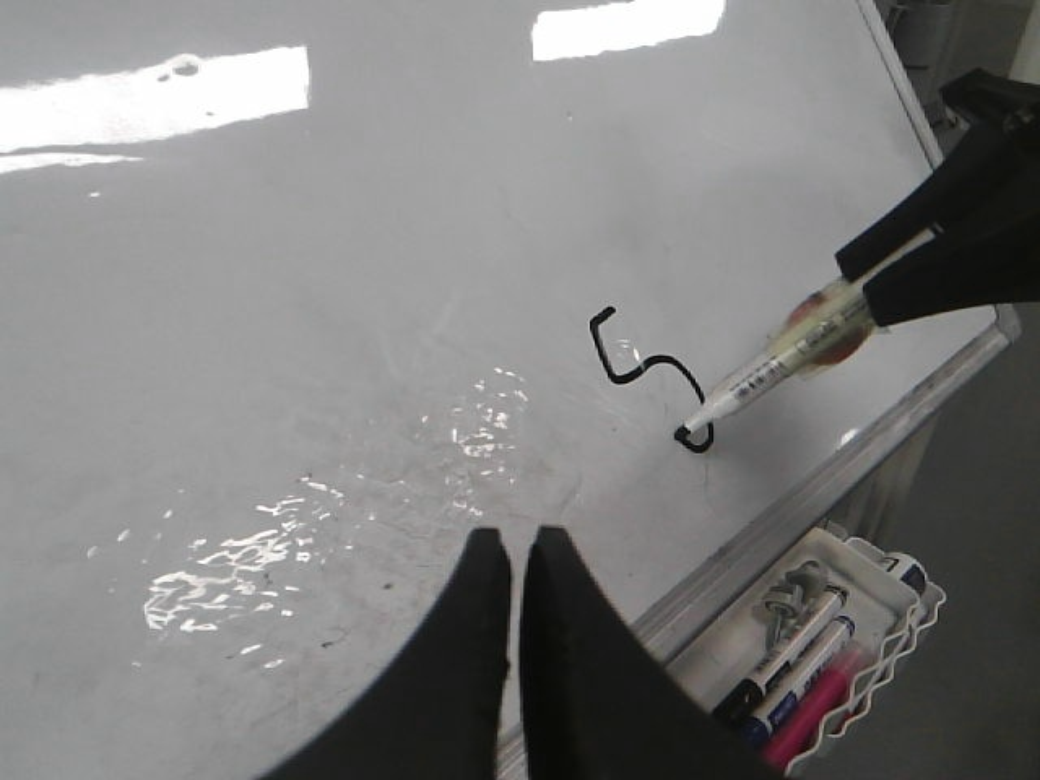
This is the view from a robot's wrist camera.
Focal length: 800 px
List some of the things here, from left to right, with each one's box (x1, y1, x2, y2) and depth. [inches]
white plastic basket: [673, 528, 946, 777], 21.8 in
red marker: [760, 644, 869, 772], 19.3 in

